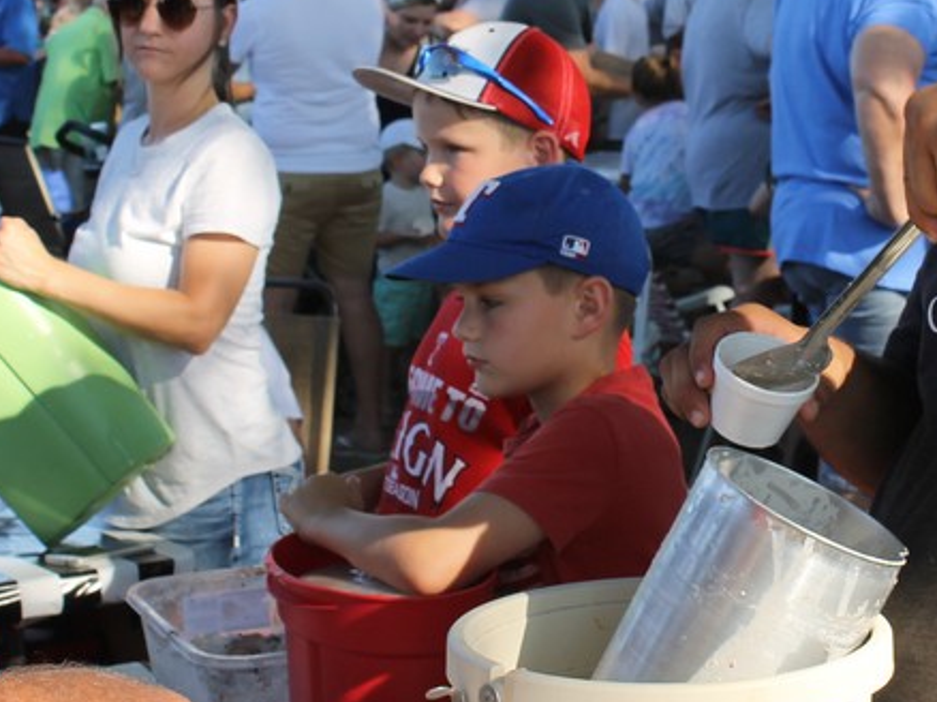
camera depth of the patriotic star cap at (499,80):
3.19 metres
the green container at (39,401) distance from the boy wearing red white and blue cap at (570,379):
0.73 metres
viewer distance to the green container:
3.10 metres
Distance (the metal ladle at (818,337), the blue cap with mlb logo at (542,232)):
0.54 metres
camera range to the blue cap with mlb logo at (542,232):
2.71 metres
